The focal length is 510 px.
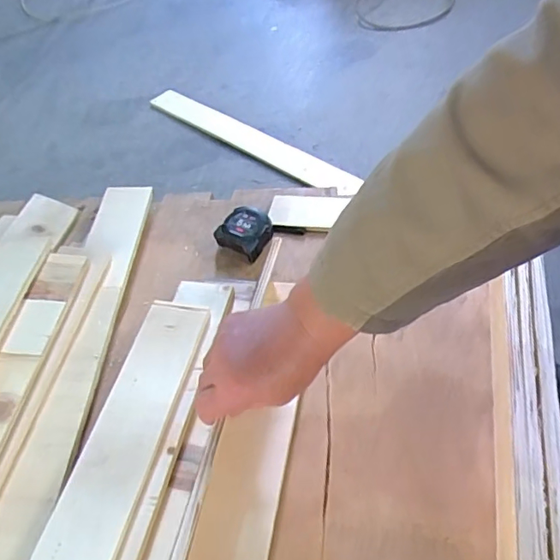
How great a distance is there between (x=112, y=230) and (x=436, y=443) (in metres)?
0.487

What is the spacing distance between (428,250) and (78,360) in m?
0.422

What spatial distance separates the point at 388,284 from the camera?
1.197ft

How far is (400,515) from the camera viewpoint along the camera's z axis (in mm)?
454

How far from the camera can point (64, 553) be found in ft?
1.419

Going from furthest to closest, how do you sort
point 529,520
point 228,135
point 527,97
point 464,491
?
point 228,135
point 464,491
point 529,520
point 527,97

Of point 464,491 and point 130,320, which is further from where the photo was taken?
point 130,320

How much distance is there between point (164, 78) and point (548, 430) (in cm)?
129.4

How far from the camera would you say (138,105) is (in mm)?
1332

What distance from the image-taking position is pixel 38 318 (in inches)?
23.31

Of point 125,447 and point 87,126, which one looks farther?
point 87,126

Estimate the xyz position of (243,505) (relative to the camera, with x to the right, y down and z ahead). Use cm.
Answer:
(-3.4, 21.0, 47.2)

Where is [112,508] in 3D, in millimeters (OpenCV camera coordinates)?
(-153, 208, 462)

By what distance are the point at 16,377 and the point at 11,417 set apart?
0.145 ft

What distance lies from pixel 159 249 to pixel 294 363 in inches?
14.47

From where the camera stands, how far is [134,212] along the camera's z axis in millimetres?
727

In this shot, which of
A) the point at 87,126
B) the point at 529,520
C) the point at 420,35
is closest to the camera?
the point at 529,520

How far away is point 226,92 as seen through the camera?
1335mm

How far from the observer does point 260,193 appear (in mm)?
762

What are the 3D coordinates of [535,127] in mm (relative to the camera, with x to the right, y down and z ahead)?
(139, -83, 276)

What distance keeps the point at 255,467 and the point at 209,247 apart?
0.320m

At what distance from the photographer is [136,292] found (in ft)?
2.172

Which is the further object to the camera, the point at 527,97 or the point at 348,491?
the point at 348,491
